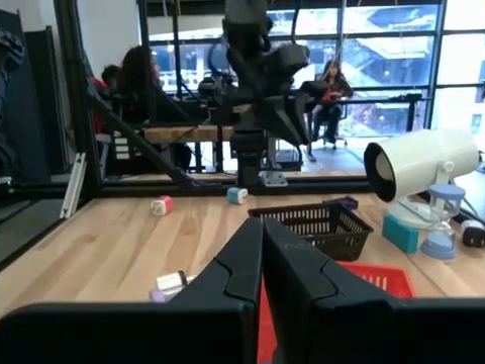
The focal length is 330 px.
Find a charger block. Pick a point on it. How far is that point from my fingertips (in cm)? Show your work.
Where the fingertips would meet: pixel (267, 235), depth ≈ 10.9 cm
Charger block: pixel (402, 236), depth ≈ 49.3 cm
Ahead = object depth − fingertip depth = 49.3 − 10.9 = 38.4 cm
Right of the fingertips ≈ 24.1 cm
Down from the fingertips ≈ 6.7 cm
Total distance = √(ahead² + right² + down²) = √(38.4² + 24.1² + 6.7²) = 45.8 cm
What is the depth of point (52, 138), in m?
3.49
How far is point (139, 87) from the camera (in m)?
1.80
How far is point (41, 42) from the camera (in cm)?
329.3
